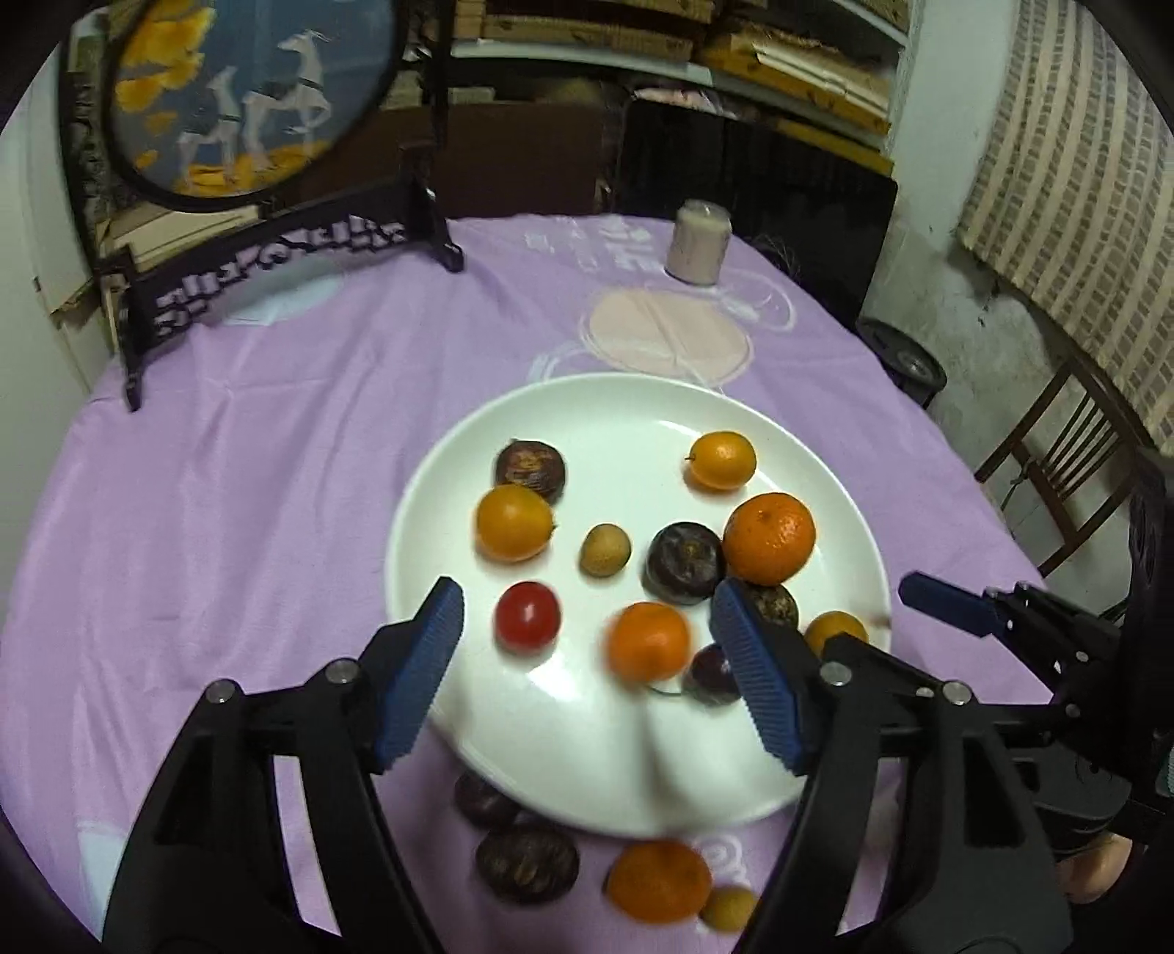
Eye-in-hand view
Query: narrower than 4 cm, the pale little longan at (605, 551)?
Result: yes
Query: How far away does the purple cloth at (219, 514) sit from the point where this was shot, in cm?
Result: 21 cm
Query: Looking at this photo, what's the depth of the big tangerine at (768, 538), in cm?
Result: 18 cm
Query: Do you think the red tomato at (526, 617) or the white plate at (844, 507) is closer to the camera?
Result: the red tomato
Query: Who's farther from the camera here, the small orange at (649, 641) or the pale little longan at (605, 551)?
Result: the pale little longan
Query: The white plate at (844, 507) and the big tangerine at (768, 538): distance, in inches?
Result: 4 in
